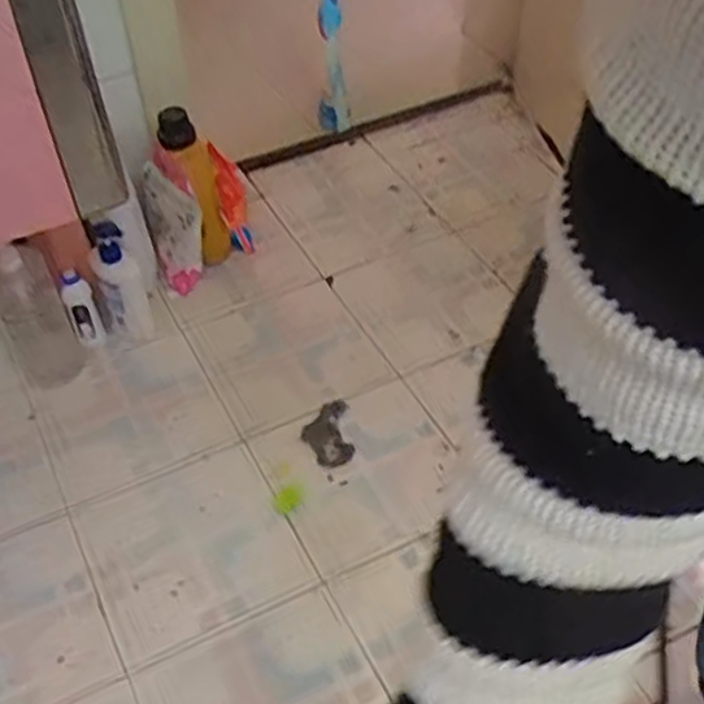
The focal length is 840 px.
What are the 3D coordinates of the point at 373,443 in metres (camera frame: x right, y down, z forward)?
(0.029, 0.122, 1.109)

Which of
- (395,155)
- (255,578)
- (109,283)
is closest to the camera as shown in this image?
(255,578)

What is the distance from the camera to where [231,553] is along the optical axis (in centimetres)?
101.1

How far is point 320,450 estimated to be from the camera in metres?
1.104

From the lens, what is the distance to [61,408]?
118.4 centimetres

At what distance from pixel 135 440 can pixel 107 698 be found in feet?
1.223

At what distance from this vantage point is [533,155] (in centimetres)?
157.7

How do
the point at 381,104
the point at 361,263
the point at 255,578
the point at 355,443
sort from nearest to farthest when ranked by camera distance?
the point at 255,578, the point at 355,443, the point at 361,263, the point at 381,104

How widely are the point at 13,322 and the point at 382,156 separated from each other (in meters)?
0.708

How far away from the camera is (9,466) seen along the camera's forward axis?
1127mm

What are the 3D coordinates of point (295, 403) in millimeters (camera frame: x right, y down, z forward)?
(-79, 72, 1166)

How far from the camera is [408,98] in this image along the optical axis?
180.4cm

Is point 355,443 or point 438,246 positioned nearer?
point 355,443

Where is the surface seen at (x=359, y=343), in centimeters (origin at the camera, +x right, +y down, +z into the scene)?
(1.1, -1.2, 124.8)

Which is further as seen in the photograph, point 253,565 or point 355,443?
point 355,443

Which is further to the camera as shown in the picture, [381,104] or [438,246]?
[381,104]

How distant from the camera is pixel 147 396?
1.188 metres

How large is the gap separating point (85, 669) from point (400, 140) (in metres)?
1.054

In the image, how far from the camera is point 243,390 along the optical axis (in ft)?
3.935

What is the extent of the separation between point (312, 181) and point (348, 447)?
0.556 m

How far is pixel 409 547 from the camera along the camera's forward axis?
3.292 feet

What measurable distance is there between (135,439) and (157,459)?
5.0 cm

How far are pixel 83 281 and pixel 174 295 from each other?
16.9cm
